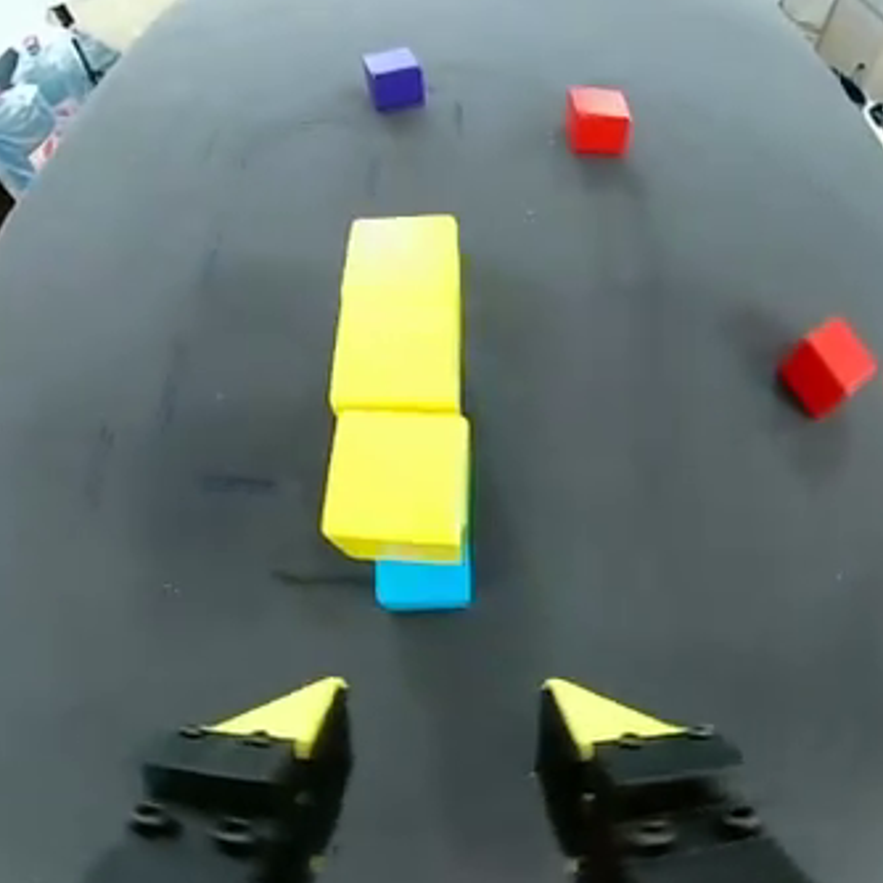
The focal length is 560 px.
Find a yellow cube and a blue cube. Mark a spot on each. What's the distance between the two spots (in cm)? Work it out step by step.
Yellow cube: at (397, 493), depth ≈ 12.5 cm
Blue cube: at (408, 585), depth ≈ 17.8 cm
Difference in the image plane ≈ 3.2 cm
Depth difference = 17.8 - 12.5 = 5.3 cm
Distance = √(difference in the image plane² + depth difference²) = √(3.2² + 5.3²) = 6.2 cm
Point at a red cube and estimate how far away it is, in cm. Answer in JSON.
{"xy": [826, 371], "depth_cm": 19.6}
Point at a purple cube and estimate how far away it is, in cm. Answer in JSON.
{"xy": [392, 70], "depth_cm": 26.5}
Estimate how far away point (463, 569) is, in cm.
17.7
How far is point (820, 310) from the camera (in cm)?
23.6
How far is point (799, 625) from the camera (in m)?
0.191
